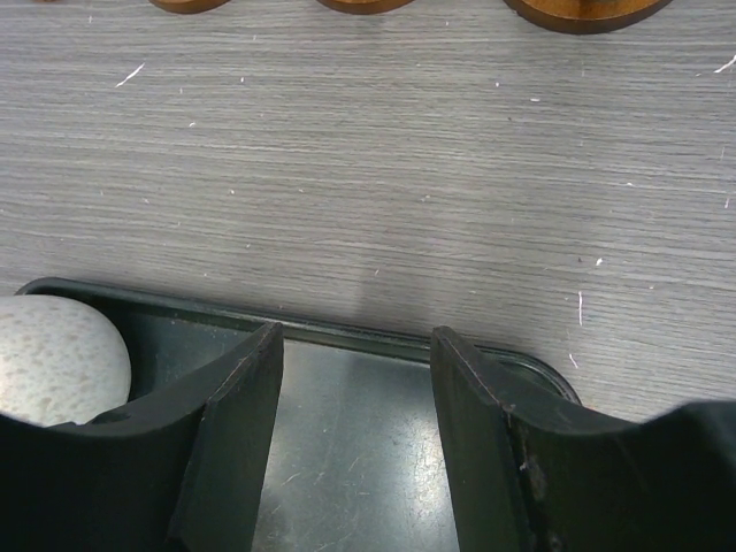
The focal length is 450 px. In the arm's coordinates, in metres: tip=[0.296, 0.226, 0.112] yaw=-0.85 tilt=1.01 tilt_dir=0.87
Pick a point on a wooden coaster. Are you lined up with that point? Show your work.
Wooden coaster: at (579, 23)
Spot straight below the gripper: (394, 335)
Gap right in the image ≈ 0.095 m
Gap up in the image ≈ 0.155 m
Image right, in the arm's axes = (cos(yaw), sin(yaw)) = (cos(-0.85), sin(-0.85)) = (0.660, -0.751)
Image up, in the arm's axes = (-sin(yaw), cos(yaw)) = (0.751, 0.660)
Move = gap right × image right + gap up × image up = 0.095 × (0.660, -0.751) + 0.155 × (0.751, 0.660) = (0.179, 0.031) m
Target = tip + move = (0.296, 0.226) + (0.179, 0.031) = (0.475, 0.257) m
Distance to move = √(0.179² + 0.031²) = 0.182 m
Lined up (within 0.02 m)? 0.182 ≥ 0.02, so no
